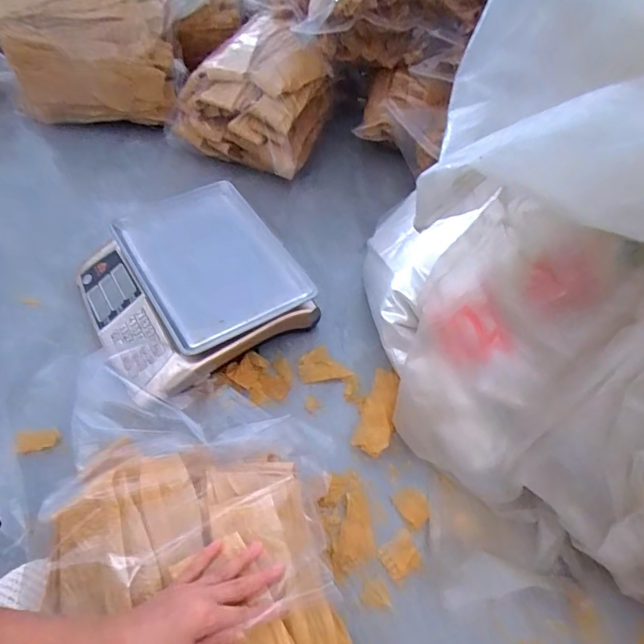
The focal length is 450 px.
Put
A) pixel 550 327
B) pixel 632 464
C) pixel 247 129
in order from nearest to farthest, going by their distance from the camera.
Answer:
pixel 632 464 → pixel 550 327 → pixel 247 129

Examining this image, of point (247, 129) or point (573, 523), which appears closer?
point (573, 523)

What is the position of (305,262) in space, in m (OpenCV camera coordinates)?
(-0.037, -0.133, 1.014)

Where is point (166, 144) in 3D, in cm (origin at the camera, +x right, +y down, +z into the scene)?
(-36.9, -42.3, 107.4)

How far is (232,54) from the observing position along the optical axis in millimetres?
991

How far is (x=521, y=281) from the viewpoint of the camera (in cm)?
62.2

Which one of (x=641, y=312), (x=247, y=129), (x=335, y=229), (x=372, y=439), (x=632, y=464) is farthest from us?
(x=335, y=229)

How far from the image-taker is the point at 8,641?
31.7cm

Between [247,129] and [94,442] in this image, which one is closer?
[94,442]

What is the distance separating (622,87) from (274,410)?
1.971ft

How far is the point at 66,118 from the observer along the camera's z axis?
108.3cm

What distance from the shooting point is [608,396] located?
0.535 m

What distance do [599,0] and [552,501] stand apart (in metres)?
0.604

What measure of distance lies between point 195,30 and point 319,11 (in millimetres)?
334

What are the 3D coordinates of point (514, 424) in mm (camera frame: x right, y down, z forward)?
(275, 147, 647)

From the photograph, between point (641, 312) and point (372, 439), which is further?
point (372, 439)

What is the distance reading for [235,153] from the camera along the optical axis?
1007 mm

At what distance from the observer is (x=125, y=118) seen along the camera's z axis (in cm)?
107.8

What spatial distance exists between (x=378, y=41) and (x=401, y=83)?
10.1 cm

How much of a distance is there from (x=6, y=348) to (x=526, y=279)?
0.824 metres

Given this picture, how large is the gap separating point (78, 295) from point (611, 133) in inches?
32.57

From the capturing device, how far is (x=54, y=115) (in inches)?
42.46

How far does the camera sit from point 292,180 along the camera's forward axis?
1.027 meters
